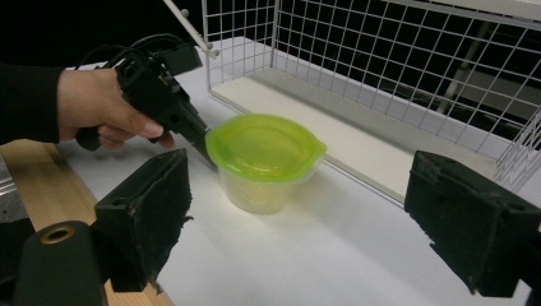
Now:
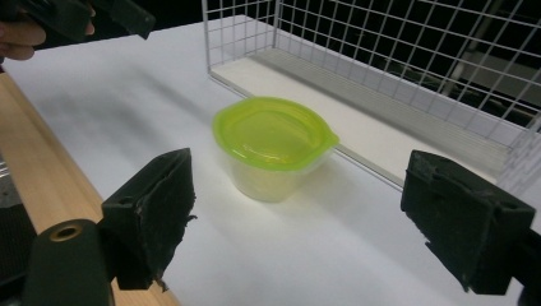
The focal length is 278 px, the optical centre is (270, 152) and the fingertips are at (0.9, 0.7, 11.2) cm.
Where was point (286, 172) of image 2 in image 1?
[277, 184]
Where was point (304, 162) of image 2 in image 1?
[295, 174]
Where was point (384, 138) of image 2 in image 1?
[376, 152]
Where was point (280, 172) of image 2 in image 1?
[271, 184]
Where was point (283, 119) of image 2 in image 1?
[277, 134]
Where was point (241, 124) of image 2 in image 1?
[237, 139]
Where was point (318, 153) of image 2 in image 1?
[308, 164]
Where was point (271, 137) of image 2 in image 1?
[264, 151]
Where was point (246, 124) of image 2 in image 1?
[242, 139]
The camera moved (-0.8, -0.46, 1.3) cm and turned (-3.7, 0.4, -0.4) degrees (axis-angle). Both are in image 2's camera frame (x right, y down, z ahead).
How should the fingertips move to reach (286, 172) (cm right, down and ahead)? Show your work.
Match in image 1: (277, 184)
Lens distortion: small
Corrected for the turn = (277, 184) rotated by (3.7, -0.4, 0.4) degrees = (275, 166)
Parallax in x = 275 - 286 = -11 px
Pixels from centre = 275 - 270 = 5 px
Depth = (focal length × move right - pixels from centre × move ahead) / parallax = (278 × (-0.8) - 5 × 1.3) / (-11) = (-222.4 - 6.5) / (-11) = -228.9 / (-11) = 20.8 cm
Right of the camera = (x - centre x) × depth / focal length = (286 - 270) × 20.8 / 278 = 1.2 cm
Down from the camera = (y - centre y) × depth / focal length = (172 - 152) × 20.8 / 278 = 1.5 cm
Offset = (right, down, depth) - fingertips = (1.2, 1.5, 20.8) - (0.9, 0.7, 11.2) = (0.3, 0.8, 9.6) cm
Between the fingers? no
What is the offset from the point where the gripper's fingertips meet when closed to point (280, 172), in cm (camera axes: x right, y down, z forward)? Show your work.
Match in image 1: (271, 184)
Lens distortion: small
Corrected for the turn = (271, 184) rotated by (3.7, -0.4, 0.4) degrees = (269, 166)
Parallax in x = 269 - 280 = -11 px
Pixels from centre = 269 - 270 = -1 px
Depth = (focal length × move right - pixels from centre × move ahead) / parallax = (278 × (-0.8) - (-1) × 1.3) / (-11) = (-222.4 - (-1.3)) / (-11) = -221.1 / (-11) = 20.1 cm
Right of the camera = (x - centre x) × depth / focal length = (280 - 270) × 20.1 / 278 = 0.7 cm
Down from the camera = (y - centre y) × depth / focal length = (172 - 152) × 20.1 / 278 = 1.4 cm
Offset = (right, down, depth) - fingertips = (0.7, 1.4, 20.1) - (0.9, 0.7, 11.2) = (-0.2, 0.7, 8.9) cm
Between the fingers? no
